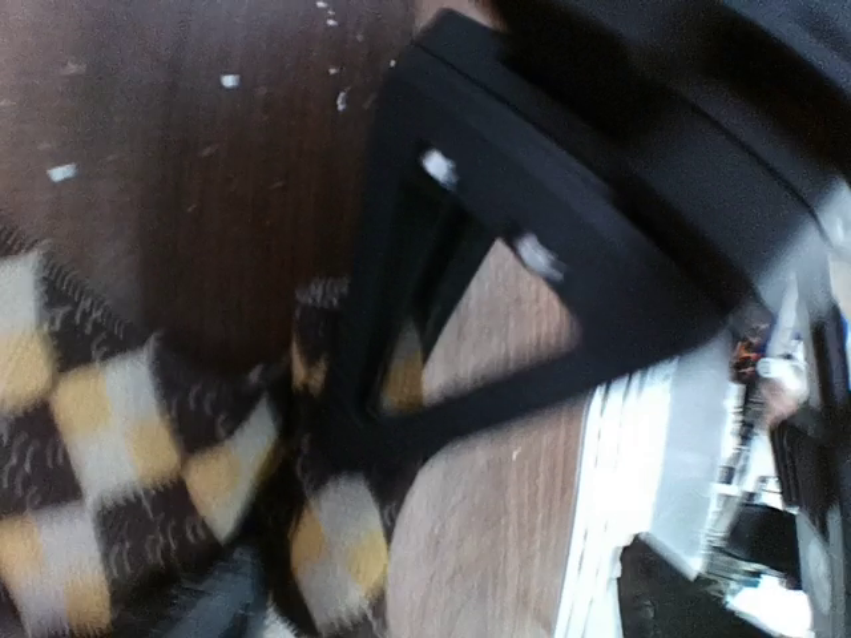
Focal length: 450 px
fingertips to the sock at [119, 439] under 100 millimeters? Write 1 for yes and 0 for no.

1

